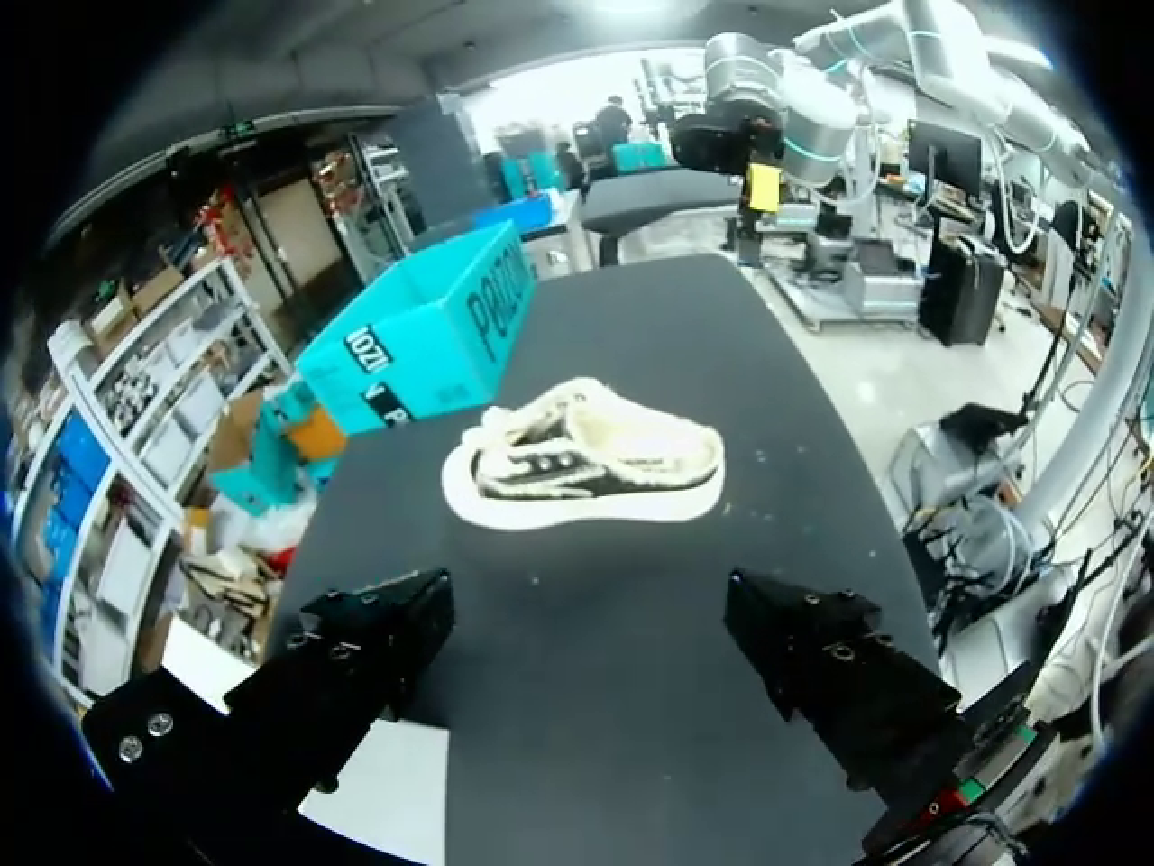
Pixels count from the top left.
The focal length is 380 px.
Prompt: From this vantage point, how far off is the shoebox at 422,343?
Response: 42.2 cm

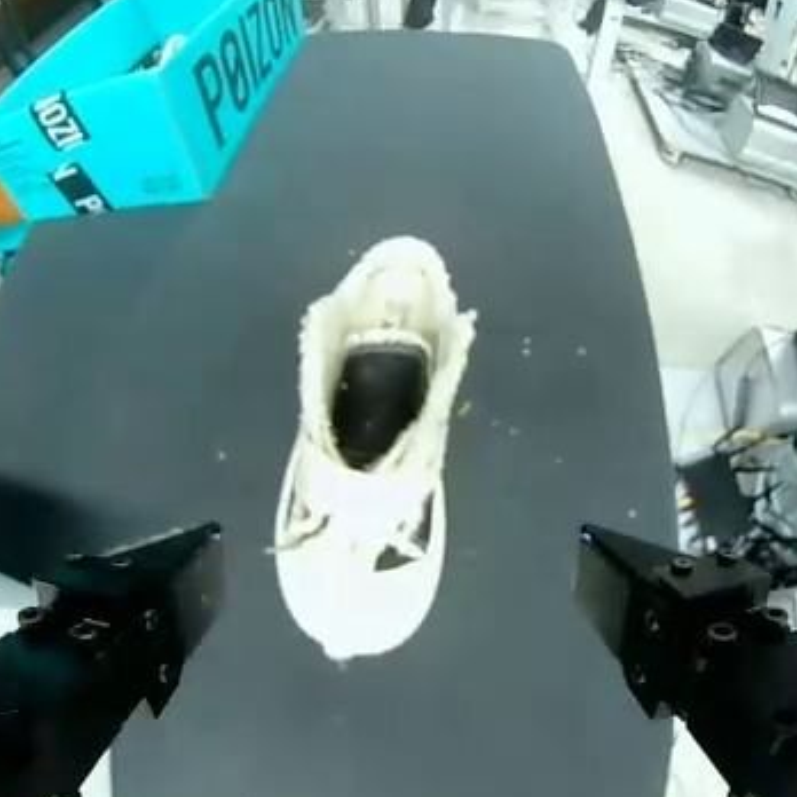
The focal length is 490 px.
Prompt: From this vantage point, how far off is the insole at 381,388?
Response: 26.3 cm

